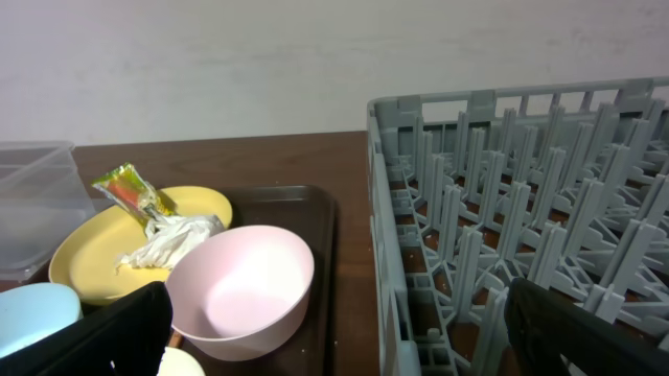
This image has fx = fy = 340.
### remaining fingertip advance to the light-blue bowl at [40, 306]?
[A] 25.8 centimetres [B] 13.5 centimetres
B

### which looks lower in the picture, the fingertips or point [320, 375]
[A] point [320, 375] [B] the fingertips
A

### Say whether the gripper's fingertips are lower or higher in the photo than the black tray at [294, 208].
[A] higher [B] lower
B

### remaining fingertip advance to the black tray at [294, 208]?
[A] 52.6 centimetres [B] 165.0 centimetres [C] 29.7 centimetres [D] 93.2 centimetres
C

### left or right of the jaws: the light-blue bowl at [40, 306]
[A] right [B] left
B

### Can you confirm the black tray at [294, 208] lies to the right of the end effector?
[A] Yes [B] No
B

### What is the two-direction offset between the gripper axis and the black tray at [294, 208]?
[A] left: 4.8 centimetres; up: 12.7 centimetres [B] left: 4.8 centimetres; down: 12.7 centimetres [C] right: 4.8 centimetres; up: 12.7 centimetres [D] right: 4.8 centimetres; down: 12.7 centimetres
B

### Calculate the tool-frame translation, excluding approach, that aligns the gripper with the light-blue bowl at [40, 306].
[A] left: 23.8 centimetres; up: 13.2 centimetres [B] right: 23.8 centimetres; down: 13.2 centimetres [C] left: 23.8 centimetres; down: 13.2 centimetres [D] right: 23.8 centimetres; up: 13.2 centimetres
C

